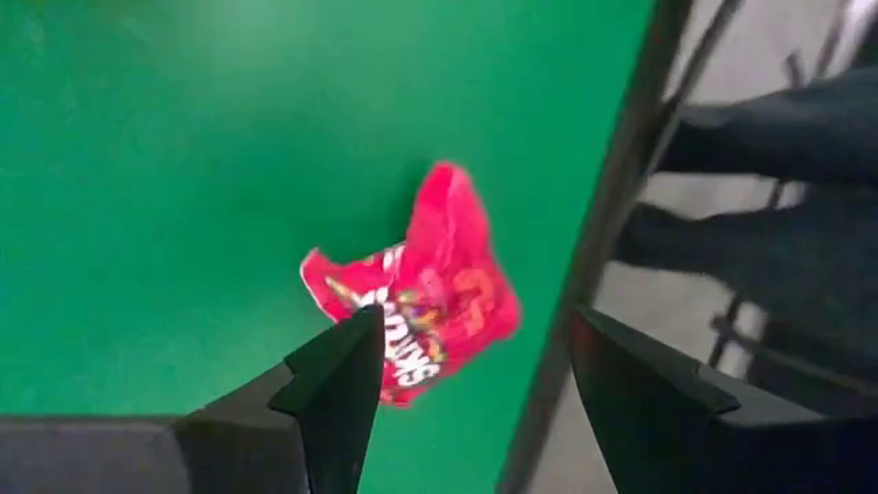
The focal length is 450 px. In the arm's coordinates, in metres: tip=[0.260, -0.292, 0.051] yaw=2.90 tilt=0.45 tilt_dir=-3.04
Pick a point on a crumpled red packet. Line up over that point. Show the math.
Crumpled red packet: at (410, 297)
Spot straight below the gripper: (427, 290)
Error right in the image ≈ -0.006 m
Error up in the image ≈ -0.002 m
Image right, in the arm's axes = (cos(yaw), sin(yaw)) = (cos(2.90), sin(2.90)) = (-0.971, 0.239)
Image up, in the arm's axes = (-sin(yaw), cos(yaw)) = (-0.239, -0.971)
Move = error right × image right + error up × image up = -0.006 × (-0.971, 0.239) + (-0.002) × (-0.239, -0.971) = (0.006, 0.001) m
Goal = tip + move = (0.260, -0.292) + (0.006, 0.001) = (0.266, -0.291) m
Distance to move = √(0.006² + 0.001²) = 0.006 m
Lined up before the move (within 0.02 m)? 0.006 < 0.02, so yes
